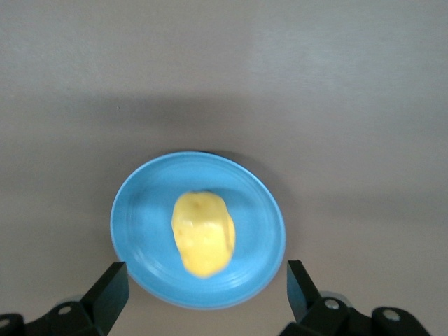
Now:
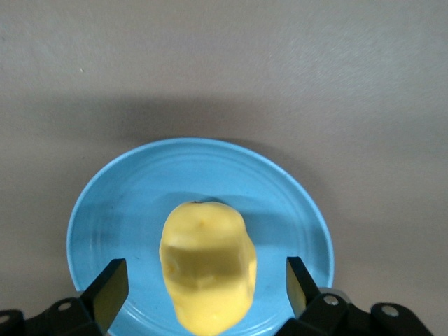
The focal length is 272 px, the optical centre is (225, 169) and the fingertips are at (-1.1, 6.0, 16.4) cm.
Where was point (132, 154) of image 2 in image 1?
[152, 162]
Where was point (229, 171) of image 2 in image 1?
[216, 171]
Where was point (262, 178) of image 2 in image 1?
[237, 175]
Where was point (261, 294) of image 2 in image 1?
[239, 254]
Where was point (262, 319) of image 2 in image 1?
[240, 272]
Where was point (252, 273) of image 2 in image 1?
[231, 237]
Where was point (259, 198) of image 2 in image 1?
[236, 188]
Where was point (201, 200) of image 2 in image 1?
[198, 190]
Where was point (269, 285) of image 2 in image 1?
[244, 248]
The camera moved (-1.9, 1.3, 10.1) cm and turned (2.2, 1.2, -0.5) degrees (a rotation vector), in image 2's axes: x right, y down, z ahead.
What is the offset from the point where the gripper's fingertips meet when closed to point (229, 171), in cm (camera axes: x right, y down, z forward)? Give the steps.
In image 1: (216, 171)
Lens distortion: small
Without the rotation = (216, 171) rotated by (-2.2, -1.2, 0.5) degrees = (210, 181)
Disparity in x = 210 - 229 = -19 px
Pixels from centre = 210 - 225 = -15 px
Depth = (focal length × move right - pixels from centre × move ahead) / disparity = (272 × (-1.9) - (-15) × 10.1) / (-19) = (-516.8 - (-151.5)) / (-19) = -365.3 / (-19) = 19.2 cm
Right of the camera = (x - centre x) × depth / focal length = (229 - 225) × 19.2 / 272 = 0.3 cm
Down from the camera = (y - centre y) × depth / focal length = (171 - 169) × 19.2 / 272 = 0.1 cm
From the fingertips = (right, down, depth) - fingertips = (0.3, 0.1, 19.2) - (-1.1, 6.0, 16.4) = (1.4, -5.9, 2.8) cm
Would closing now pinch that exact spot? no
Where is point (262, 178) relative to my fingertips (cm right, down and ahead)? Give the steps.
In image 1: (237, 175)
Lens distortion: small
Without the rotation = (237, 175) rotated by (-2.2, -1.2, 0.5) degrees = (231, 186)
Disparity in x = 231 - 262 = -31 px
Pixels from centre = 231 - 225 = 6 px
Depth = (focal length × move right - pixels from centre × move ahead) / disparity = (272 × (-1.9) - 6 × 10.1) / (-31) = (-516.8 - 60.6) / (-31) = -577.4 / (-31) = 18.6 cm
Right of the camera = (x - centre x) × depth / focal length = (262 - 225) × 18.6 / 272 = 2.5 cm
Down from the camera = (y - centre y) × depth / focal length = (178 - 169) × 18.6 / 272 = 0.6 cm
From the fingertips = (right, down, depth) - fingertips = (2.5, 0.6, 18.6) - (-1.1, 6.0, 16.4) = (3.6, -5.4, 2.2) cm
Would closing now pinch that exact spot? no
